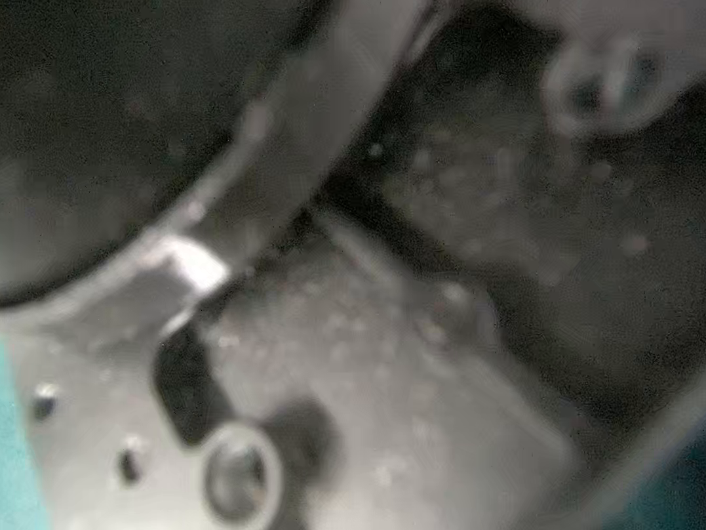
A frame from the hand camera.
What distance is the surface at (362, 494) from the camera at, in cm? 3.1 centimeters.
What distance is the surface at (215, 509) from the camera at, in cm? 3.0 centimeters.
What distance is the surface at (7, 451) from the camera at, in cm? 18.8 centimeters.
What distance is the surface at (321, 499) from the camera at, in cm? 3.1 centimeters.
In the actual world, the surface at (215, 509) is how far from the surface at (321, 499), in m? 0.008 meters.
